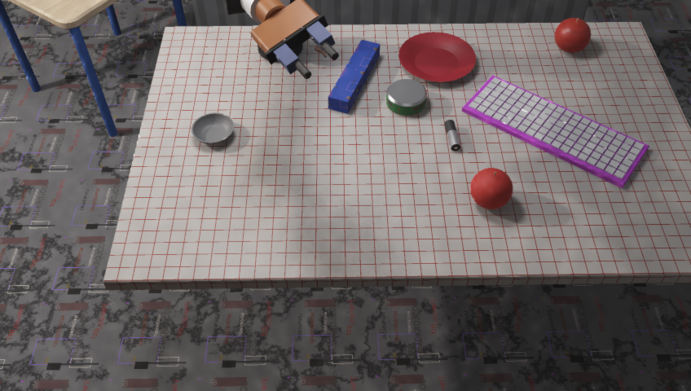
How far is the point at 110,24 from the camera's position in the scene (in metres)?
2.648

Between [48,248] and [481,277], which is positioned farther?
[48,248]

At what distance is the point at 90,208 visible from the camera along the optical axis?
6.810ft

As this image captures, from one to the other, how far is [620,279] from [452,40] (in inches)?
26.56

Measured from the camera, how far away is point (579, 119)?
4.700ft

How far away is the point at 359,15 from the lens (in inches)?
81.30

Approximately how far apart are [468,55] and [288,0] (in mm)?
422

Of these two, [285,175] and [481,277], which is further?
[285,175]

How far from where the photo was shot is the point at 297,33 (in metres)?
1.084

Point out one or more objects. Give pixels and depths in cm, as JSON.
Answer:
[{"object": "can", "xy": [406, 97], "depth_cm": 144.9}, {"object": "keyboard", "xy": [557, 130], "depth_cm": 141.2}]

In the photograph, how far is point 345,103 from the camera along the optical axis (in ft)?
4.745

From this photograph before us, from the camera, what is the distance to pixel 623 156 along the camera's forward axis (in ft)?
4.487

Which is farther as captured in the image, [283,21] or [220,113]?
[220,113]

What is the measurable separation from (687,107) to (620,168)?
1205mm

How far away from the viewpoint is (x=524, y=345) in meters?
1.787

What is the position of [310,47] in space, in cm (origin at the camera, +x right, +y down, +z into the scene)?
(-8.2, -34.3, 160.9)

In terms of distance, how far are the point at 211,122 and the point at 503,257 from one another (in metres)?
0.651

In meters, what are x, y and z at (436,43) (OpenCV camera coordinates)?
(0.210, -0.352, 1.603)
